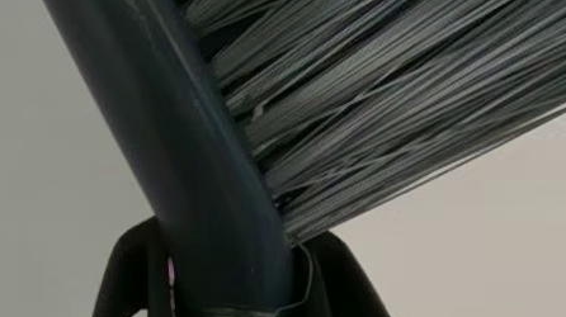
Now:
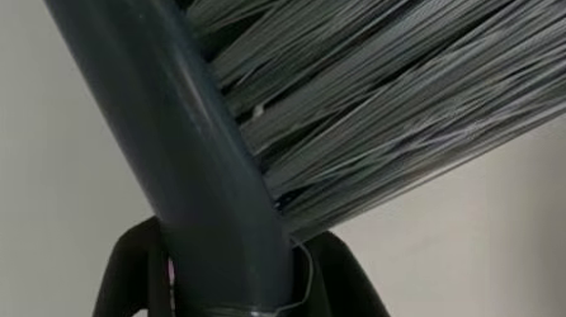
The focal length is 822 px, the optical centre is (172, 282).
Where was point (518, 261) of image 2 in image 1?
out of view
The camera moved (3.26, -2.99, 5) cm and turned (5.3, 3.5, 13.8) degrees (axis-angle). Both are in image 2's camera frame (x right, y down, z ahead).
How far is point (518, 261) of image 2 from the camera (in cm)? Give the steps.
In image 1: out of view, so can't triangulate
Depth by eye ≈ 19.1 cm
